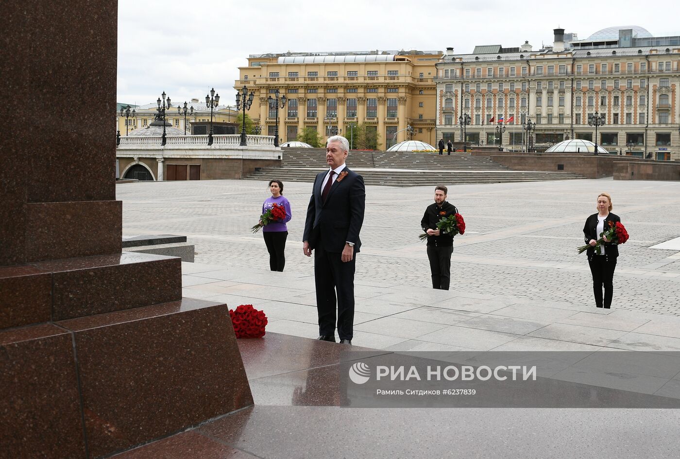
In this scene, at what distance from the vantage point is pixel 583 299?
918 centimetres

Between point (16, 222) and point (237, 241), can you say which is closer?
point (16, 222)

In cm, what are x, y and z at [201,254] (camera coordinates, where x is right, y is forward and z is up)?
(-245, 1309, -45)

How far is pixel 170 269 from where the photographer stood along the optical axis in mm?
4289

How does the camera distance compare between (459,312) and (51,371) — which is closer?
(51,371)

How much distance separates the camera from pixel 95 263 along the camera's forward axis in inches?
159

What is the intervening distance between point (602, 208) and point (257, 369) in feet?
17.3

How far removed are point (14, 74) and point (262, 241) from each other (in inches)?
447

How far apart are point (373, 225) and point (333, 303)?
12460 mm

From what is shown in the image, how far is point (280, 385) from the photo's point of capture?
465 centimetres

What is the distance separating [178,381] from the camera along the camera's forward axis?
12.8 feet

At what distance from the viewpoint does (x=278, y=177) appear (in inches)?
1817

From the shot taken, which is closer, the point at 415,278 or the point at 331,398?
the point at 331,398

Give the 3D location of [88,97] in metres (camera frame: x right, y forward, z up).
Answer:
(-1.46, 4.30, 0.77)

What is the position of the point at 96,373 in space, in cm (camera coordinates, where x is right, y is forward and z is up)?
(-117, 354, -69)

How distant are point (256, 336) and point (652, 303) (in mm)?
5206

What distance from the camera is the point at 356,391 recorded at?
4.63m

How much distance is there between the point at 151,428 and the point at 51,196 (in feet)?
4.69

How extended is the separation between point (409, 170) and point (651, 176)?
655 inches

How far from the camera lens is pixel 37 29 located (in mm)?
4023

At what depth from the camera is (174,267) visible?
4324 mm

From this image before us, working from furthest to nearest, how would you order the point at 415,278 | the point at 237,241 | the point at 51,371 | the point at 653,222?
the point at 653,222
the point at 237,241
the point at 415,278
the point at 51,371

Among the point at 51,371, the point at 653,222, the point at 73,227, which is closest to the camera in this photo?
the point at 51,371
